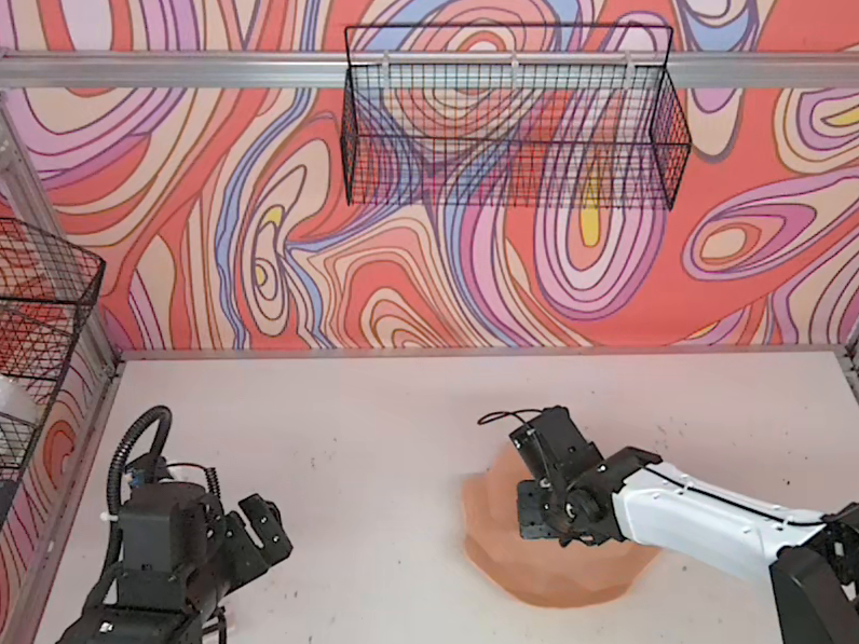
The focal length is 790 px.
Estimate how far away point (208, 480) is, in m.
0.690
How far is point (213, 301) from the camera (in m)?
1.198
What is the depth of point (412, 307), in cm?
121.5
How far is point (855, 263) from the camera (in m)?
1.175
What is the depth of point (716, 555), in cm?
61.6
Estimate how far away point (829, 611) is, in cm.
51.7
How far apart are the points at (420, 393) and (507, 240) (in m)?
0.315
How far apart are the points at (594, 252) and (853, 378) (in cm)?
46.8
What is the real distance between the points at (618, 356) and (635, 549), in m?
0.398
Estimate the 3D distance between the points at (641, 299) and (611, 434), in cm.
22.9
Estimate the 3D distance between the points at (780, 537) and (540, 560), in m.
0.441
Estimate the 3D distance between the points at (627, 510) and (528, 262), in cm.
57.7
